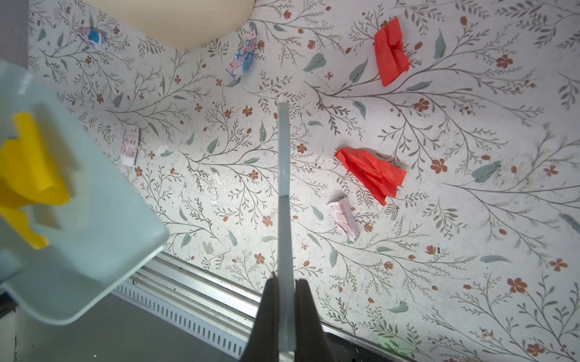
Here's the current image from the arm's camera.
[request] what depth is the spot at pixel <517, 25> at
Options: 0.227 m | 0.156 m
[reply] 0.227 m
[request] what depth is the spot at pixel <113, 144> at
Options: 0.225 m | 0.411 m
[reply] 0.411 m
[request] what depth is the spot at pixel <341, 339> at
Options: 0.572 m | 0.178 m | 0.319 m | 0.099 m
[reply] 0.319 m
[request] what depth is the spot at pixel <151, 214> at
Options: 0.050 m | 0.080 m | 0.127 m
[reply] 0.127 m
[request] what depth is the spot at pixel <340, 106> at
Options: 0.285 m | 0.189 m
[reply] 0.285 m
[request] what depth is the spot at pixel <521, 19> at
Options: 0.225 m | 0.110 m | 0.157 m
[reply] 0.225 m
